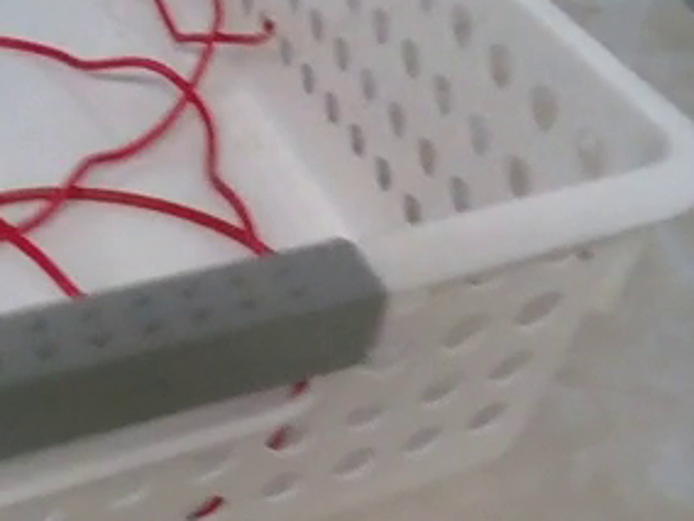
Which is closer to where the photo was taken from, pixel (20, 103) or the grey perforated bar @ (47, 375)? The grey perforated bar @ (47, 375)
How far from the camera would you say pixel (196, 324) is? 114 mm
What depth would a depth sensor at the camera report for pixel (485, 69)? 199 mm
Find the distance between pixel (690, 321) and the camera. 251 mm
